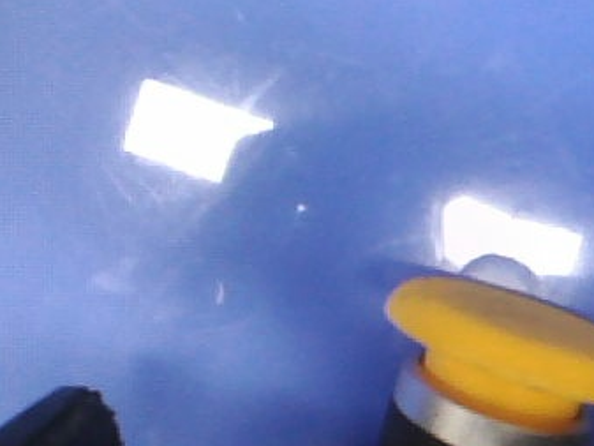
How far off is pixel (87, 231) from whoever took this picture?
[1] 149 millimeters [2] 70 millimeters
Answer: 1
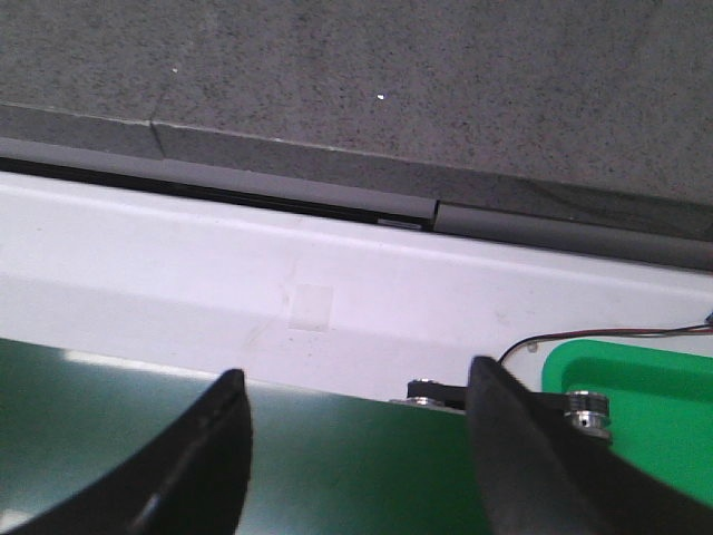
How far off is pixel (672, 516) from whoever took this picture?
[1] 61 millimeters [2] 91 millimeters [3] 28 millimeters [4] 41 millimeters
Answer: 1
